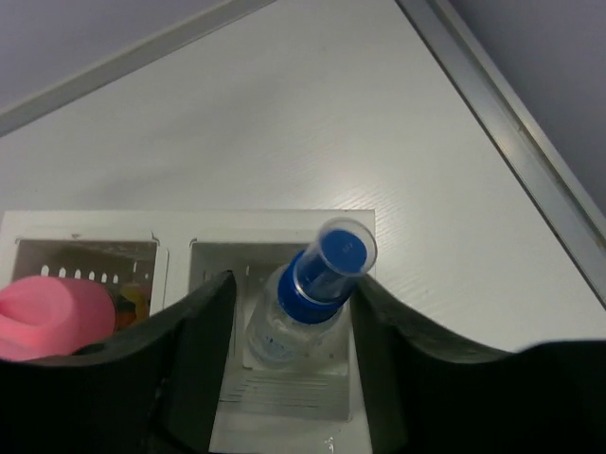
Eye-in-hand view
- pixel <388, 120> depth from viewpoint (meters): 0.333
- pixel <168, 96> camera range (meters): 0.359
- measured distance pixel <373, 416> to pixel <388, 120> (meters): 0.286
- camera depth of pixel <347, 143> (meters): 0.330
